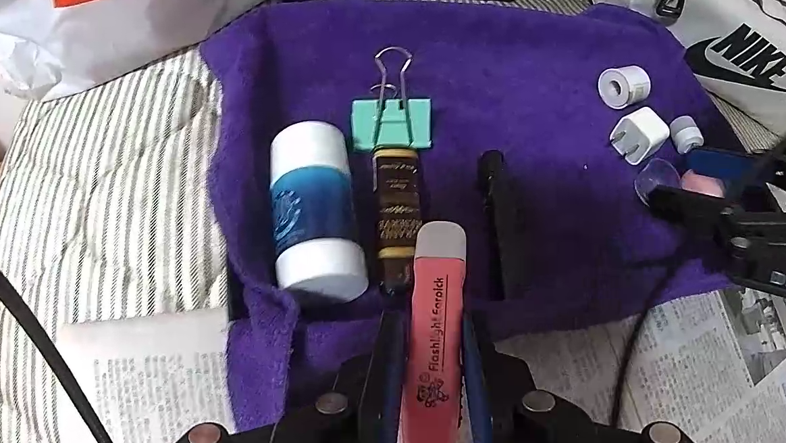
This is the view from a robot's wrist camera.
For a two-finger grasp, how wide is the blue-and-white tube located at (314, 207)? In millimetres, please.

34mm.

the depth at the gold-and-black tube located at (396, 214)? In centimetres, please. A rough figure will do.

19cm.

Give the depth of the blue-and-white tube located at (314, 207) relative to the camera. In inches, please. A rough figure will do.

6in.

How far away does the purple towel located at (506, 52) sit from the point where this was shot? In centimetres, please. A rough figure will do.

27cm.

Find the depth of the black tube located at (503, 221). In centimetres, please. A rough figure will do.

19cm.

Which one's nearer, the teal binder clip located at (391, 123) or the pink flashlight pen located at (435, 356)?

The pink flashlight pen.

